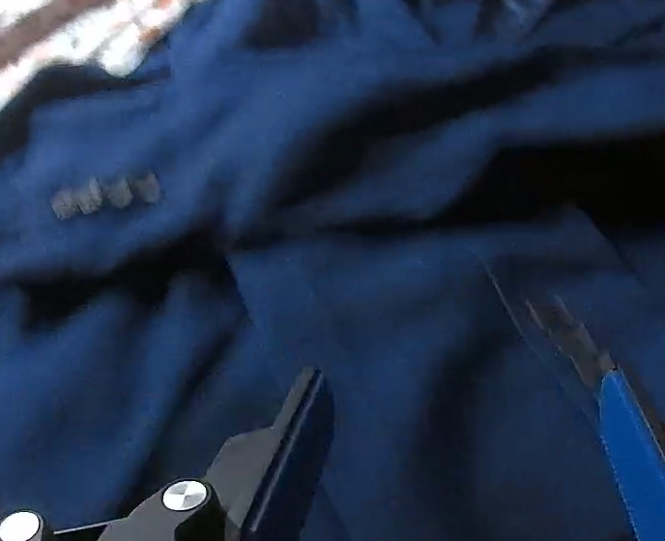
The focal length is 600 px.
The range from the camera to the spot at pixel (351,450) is 18.0 cm.
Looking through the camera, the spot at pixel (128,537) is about 7.2 cm away.
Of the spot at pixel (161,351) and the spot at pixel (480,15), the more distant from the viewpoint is the spot at pixel (480,15).
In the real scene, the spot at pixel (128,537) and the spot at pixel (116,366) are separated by 16.2 cm, point to point.
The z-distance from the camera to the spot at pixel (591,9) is 40.5 cm.
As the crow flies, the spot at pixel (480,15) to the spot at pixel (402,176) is 22.3 cm.
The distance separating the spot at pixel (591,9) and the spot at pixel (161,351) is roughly 40.0 cm.
